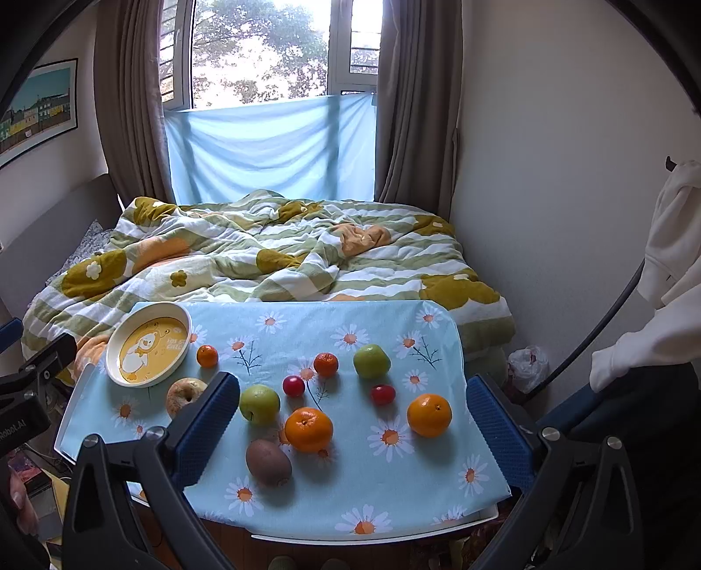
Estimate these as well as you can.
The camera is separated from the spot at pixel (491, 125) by 84.9 centimetres.
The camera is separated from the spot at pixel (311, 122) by 129.2 centimetres.
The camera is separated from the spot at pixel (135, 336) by 40.5 centimetres.
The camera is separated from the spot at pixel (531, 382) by 67.5 centimetres.
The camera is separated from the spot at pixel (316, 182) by 153.0 centimetres.
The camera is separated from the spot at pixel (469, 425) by 32.4 centimetres.
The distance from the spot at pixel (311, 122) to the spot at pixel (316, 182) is 38.4 centimetres.
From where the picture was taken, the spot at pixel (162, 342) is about 40.5 centimetres away.
